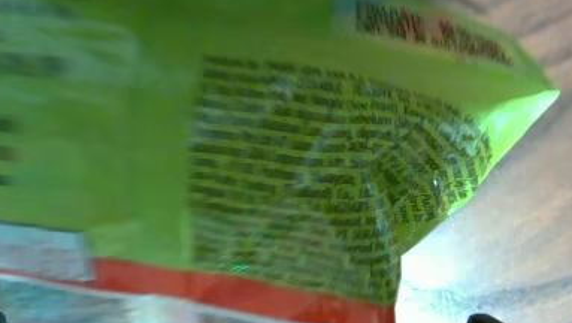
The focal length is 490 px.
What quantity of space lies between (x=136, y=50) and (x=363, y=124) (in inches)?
1.87

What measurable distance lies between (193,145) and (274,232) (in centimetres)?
2.4

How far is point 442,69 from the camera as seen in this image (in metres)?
0.103

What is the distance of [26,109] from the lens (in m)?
0.097

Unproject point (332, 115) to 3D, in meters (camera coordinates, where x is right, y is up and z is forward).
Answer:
(0.009, 0.009, 0.096)

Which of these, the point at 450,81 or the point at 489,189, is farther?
the point at 489,189

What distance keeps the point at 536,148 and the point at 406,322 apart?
0.062 m

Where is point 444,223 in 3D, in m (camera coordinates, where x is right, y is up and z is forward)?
(0.044, -0.017, 0.142)

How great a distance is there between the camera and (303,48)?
96 mm

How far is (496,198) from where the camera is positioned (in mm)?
143

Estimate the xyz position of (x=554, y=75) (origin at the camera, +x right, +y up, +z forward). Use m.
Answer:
(0.069, 0.022, 0.135)

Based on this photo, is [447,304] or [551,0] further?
[447,304]

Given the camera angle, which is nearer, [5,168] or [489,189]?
[5,168]

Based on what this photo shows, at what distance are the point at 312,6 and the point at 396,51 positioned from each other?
0.019m

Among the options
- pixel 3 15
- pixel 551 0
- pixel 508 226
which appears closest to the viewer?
pixel 3 15

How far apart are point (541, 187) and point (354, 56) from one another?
0.264 ft

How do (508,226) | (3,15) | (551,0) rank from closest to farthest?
(3,15) < (551,0) < (508,226)

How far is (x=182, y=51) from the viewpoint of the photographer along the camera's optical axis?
9.4cm

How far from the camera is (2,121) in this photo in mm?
97

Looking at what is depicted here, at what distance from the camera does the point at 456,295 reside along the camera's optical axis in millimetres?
151

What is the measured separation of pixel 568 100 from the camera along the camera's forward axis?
0.138 meters

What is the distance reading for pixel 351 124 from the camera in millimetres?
97

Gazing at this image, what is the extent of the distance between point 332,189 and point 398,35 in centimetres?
3.4
